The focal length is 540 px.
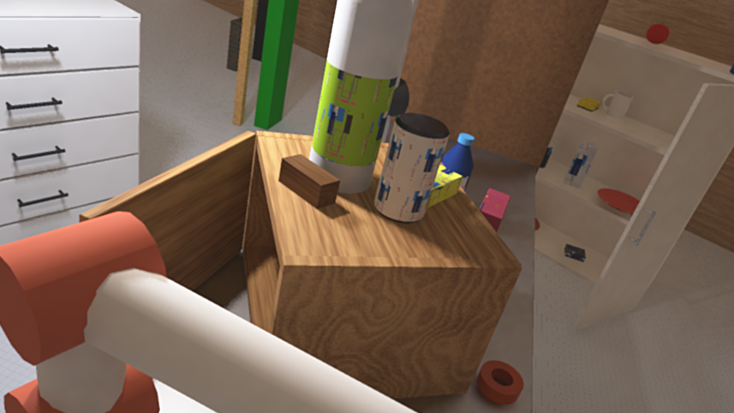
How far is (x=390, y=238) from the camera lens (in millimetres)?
625

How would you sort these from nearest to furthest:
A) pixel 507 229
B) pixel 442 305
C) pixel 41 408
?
1. pixel 41 408
2. pixel 442 305
3. pixel 507 229

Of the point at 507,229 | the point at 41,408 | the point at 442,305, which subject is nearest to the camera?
the point at 41,408

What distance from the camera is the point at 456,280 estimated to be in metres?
0.613

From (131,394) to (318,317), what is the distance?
197mm

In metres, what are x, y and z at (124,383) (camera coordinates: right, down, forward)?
(-0.211, 0.154, 0.469)

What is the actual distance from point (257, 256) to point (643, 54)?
78.17 inches

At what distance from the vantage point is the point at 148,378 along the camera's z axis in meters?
0.483

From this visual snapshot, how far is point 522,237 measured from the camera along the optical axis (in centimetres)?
115.1

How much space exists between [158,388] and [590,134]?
223.0cm

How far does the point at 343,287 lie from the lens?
57.4 cm

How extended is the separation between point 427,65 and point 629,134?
40.24 inches

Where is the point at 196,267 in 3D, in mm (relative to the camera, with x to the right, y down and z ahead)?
(-245, 88, 775)

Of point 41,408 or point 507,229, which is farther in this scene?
point 507,229

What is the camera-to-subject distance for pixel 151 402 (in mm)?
483

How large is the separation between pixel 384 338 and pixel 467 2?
1.059 m

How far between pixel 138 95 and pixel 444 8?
3.231 ft

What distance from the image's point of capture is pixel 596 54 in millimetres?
2299

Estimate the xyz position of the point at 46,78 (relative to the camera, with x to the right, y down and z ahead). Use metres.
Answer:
(-0.875, -0.350, 1.472)

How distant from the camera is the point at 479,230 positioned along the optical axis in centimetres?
68.8

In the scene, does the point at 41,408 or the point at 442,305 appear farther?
the point at 442,305

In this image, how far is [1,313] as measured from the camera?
0.389 meters
